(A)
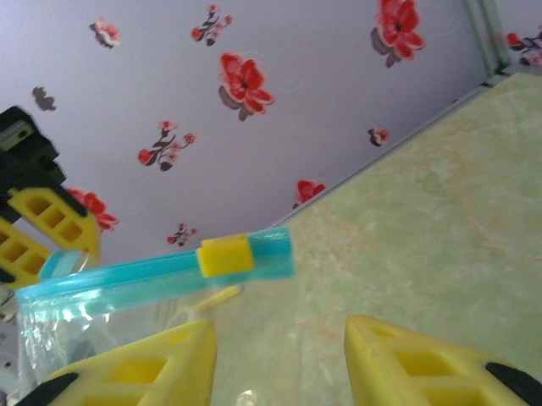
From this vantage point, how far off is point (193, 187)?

It's about 665 millimetres away.

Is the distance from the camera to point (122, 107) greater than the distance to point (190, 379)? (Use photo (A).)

yes

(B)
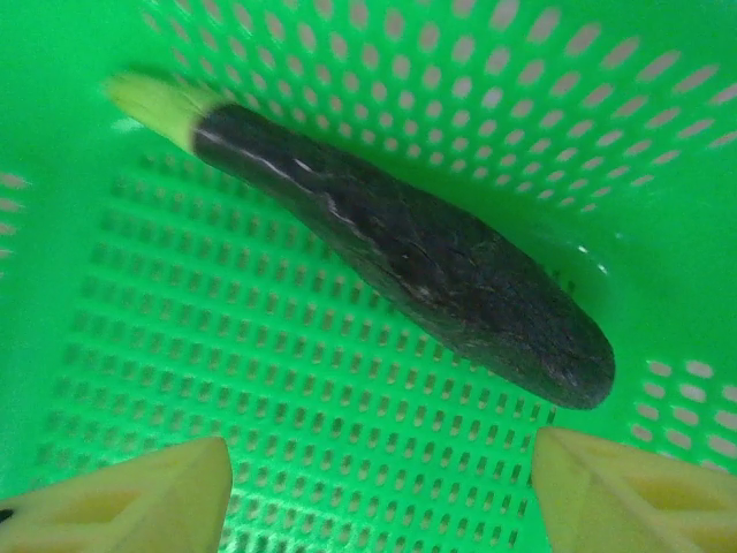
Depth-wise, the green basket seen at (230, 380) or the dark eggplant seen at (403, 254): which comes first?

Closer: the dark eggplant

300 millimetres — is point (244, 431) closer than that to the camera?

yes

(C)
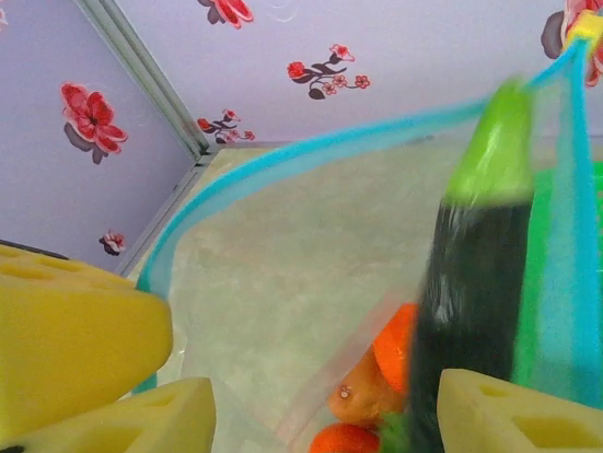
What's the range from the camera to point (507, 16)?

Somewhere near 417 millimetres.

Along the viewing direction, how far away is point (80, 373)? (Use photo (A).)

Approximately 64 millimetres.

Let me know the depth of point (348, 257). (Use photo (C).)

The camera is 471 millimetres from point (348, 257).

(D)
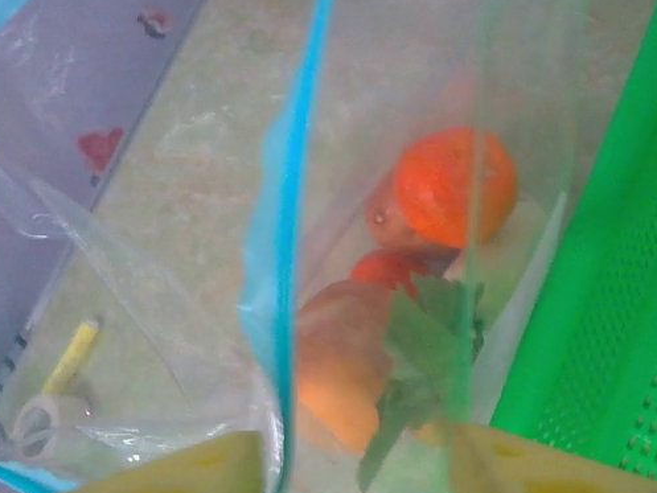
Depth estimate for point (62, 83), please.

That's 612 millimetres.

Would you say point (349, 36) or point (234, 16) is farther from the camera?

Point (234, 16) sits farther back.

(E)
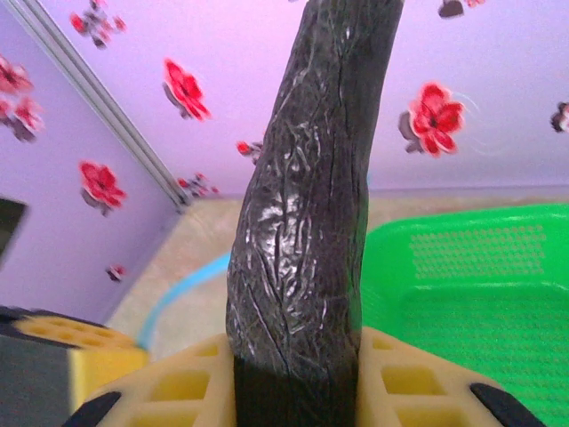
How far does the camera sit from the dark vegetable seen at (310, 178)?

69 millimetres from the camera.

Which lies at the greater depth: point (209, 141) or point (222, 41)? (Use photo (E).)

My answer is point (209, 141).

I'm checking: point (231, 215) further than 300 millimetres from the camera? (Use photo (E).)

yes

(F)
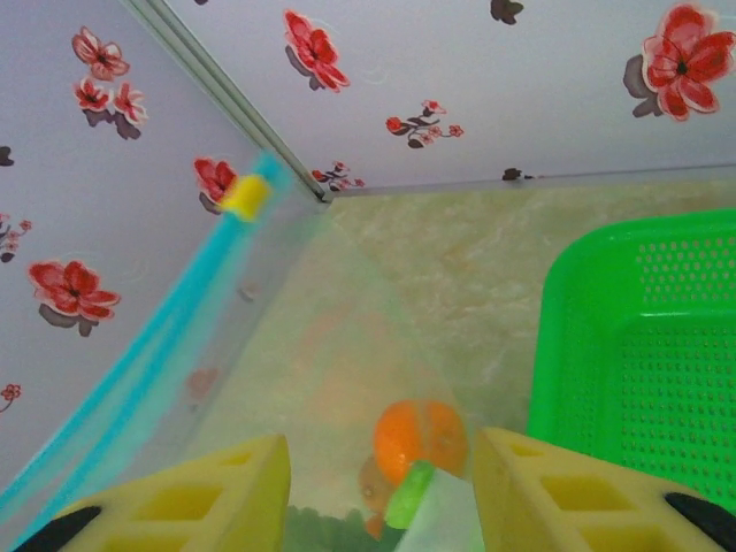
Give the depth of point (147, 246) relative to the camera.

Close to 676 millimetres.

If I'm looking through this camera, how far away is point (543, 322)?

360 millimetres or so.

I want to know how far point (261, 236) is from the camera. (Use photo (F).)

It's roughly 823 millimetres from the lens.

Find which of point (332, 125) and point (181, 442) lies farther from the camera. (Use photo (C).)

Point (332, 125) is further.

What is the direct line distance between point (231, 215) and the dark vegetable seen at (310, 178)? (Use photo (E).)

Best guess: 658 millimetres.

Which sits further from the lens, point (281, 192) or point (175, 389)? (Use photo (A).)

Point (281, 192) is the farther one.

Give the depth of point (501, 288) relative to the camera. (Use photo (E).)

400 millimetres or so.

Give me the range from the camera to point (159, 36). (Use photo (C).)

It's roughly 639 millimetres from the lens.

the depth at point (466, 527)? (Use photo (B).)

I'd say 159 millimetres.

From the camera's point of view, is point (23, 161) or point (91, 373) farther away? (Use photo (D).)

The farther one is point (23, 161).

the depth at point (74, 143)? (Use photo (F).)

Point (74, 143) sits about 593 millimetres away.

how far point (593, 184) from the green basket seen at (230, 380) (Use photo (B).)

They're about 127 millimetres apart.

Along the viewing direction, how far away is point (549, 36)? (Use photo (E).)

372 millimetres from the camera.

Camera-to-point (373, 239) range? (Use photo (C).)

Somewhere near 474 millimetres.

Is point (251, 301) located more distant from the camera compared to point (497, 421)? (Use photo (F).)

yes

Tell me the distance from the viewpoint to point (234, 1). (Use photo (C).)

538 millimetres.

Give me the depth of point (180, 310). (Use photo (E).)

582 millimetres, roughly.

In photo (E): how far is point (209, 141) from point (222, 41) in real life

About 220 millimetres apart.

